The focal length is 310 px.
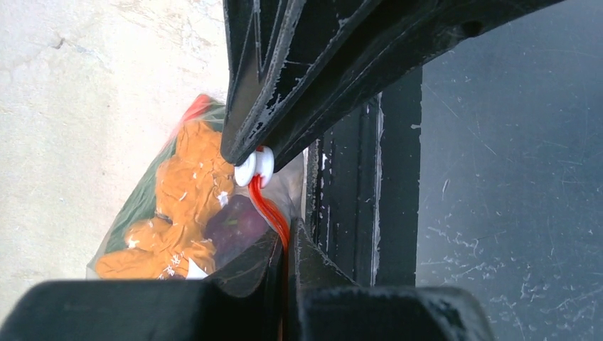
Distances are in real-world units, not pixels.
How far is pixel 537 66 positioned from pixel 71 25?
52.6 centimetres

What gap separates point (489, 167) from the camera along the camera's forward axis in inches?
14.03

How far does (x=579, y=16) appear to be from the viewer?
387 millimetres

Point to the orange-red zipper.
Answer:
[274, 214]

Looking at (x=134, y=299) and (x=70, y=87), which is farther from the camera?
(x=70, y=87)

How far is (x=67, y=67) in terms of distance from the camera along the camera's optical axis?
0.991ft

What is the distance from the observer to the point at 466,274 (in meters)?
0.344

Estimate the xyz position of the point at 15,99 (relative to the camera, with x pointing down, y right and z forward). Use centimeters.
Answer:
(-7.0, -28.0, 29.4)

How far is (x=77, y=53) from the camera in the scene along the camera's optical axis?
304 mm

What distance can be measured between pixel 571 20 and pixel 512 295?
351mm

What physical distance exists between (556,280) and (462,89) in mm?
253

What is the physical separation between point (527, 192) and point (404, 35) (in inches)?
15.05

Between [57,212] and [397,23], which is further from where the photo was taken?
[57,212]

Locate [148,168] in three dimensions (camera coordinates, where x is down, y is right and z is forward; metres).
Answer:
(-0.003, -0.156, 0.304)

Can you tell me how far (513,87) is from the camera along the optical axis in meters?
0.368

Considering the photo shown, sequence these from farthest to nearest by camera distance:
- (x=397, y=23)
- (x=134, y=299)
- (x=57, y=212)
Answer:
(x=57, y=212)
(x=397, y=23)
(x=134, y=299)

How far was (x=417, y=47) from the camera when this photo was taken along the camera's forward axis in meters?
0.075

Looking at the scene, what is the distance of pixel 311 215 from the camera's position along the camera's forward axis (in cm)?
33.1
